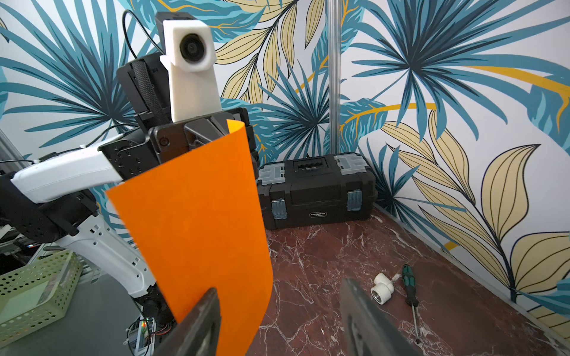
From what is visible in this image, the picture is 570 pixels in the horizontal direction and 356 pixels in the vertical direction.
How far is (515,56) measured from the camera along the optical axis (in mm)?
373

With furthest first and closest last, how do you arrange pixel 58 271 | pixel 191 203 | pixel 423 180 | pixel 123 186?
pixel 58 271, pixel 423 180, pixel 191 203, pixel 123 186

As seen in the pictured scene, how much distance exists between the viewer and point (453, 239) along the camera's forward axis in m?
0.581

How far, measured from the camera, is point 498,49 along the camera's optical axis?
38.9 cm

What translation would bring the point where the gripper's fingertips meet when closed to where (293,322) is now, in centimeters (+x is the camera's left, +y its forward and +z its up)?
(-3.2, 40.7, -29.6)

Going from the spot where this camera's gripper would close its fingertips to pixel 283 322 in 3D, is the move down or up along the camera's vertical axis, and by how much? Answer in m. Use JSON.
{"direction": "down", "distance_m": 0.298}

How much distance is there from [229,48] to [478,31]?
0.612 m

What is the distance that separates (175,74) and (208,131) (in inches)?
2.19

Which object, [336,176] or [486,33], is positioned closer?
[486,33]

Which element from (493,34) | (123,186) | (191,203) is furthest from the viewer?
(493,34)

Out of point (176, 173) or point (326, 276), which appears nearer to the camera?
point (176, 173)

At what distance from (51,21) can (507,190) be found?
3.596ft

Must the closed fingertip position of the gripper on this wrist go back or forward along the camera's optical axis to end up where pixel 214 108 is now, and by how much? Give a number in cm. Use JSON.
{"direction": "forward", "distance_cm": 12.1}

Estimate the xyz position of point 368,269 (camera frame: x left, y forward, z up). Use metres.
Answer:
(-0.260, 0.586, -0.258)

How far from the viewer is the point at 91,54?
1.676 ft

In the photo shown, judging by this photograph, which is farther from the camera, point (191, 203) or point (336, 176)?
point (336, 176)

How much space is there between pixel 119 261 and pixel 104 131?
0.378 metres

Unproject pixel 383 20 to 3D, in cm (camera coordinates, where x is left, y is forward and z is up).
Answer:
(-29.6, 57.3, 41.4)

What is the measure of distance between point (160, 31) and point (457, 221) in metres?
0.745

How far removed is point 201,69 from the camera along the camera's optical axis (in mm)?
174

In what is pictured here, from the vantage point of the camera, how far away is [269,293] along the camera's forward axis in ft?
0.538

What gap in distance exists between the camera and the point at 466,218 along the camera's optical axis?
53.1 cm

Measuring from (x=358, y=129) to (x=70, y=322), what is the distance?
1100 mm

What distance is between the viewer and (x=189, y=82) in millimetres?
186

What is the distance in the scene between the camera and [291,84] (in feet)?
2.489

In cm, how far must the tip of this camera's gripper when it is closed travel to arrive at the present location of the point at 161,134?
15.7

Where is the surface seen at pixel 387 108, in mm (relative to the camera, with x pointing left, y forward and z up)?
(-349, 651, 203)
